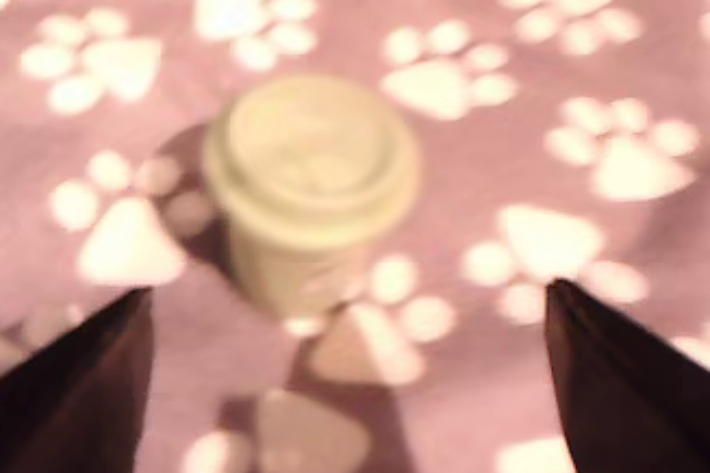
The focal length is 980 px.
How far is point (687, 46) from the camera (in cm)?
24.5
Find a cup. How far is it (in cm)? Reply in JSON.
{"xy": [311, 163], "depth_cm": 16.0}
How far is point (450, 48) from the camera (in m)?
0.237
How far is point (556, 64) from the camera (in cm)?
23.7
